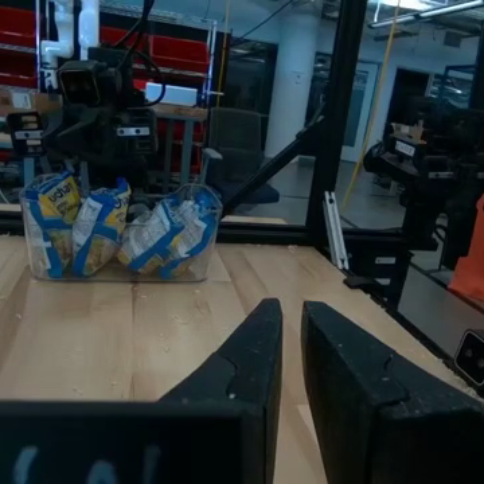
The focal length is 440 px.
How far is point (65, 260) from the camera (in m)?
0.563
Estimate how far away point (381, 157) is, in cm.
80.5
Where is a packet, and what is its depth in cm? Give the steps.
Pixel: (101, 219)
Edge pixels: (75, 219), (122, 232)
Apparent size = √((122 − 75)² + (232 − 219)²) = 49 px
Physical size ≈ 5.8 cm
Distance from the camera = focal length × physical size ÷ apparent size = 440 × 5.8 ÷ 49 = 52.1 cm
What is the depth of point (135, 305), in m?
0.525
